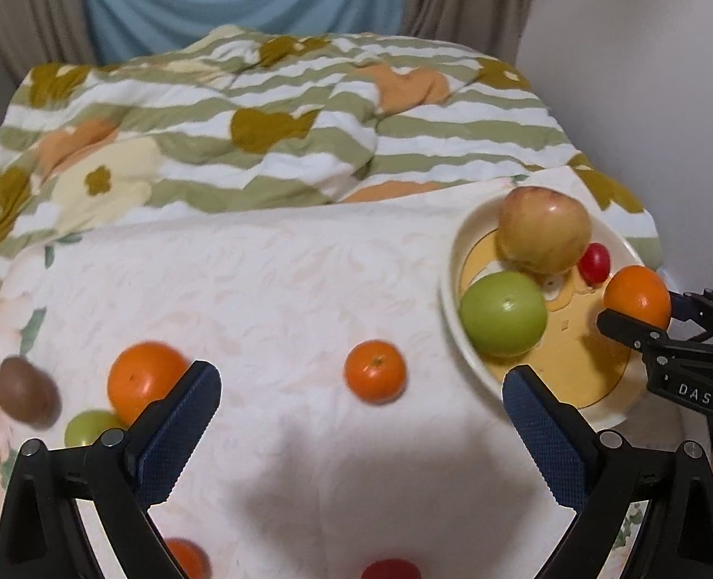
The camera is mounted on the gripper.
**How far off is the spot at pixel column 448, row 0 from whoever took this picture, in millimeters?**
867

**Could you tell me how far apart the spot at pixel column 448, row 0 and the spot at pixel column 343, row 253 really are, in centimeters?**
121.5

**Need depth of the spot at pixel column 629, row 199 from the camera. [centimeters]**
42.4

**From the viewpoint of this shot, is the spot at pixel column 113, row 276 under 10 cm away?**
no

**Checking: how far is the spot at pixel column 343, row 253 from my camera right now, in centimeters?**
25.8

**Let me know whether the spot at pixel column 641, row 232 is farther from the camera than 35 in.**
no

